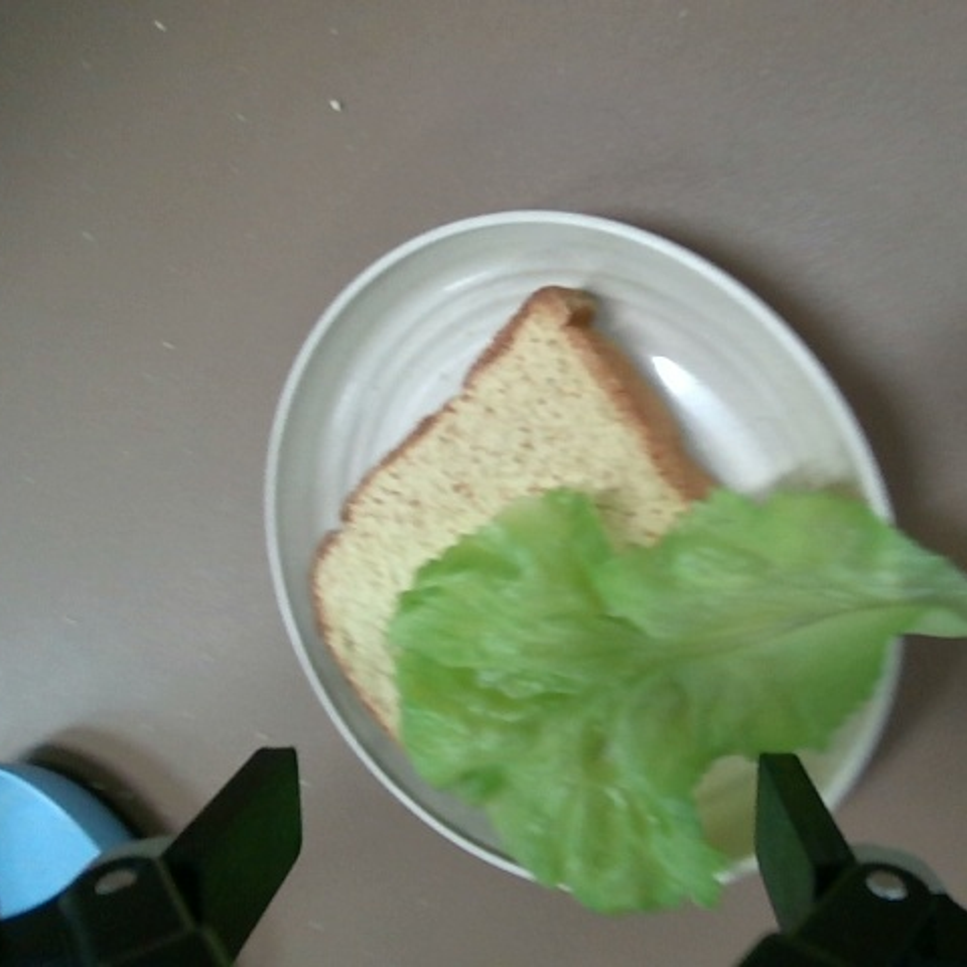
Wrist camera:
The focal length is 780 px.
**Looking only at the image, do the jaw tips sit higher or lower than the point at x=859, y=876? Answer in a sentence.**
The jaw tips are higher in the image.

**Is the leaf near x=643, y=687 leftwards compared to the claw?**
No

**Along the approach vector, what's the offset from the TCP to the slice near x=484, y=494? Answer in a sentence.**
The forward distance from the fingertips along the tool axis to the slice near x=484, y=494 is 68 millimetres.

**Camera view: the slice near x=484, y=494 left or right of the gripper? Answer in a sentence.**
To reach the slice near x=484, y=494, the hand has to go left.

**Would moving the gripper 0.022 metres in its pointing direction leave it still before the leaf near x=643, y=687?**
Yes

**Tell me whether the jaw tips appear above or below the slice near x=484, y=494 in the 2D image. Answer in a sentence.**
The jaw tips appear below the slice near x=484, y=494 in the 2D image.

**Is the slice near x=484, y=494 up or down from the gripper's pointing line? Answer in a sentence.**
For pointing at the slice near x=484, y=494, the required vertical shift in the gripper's own frame is up.

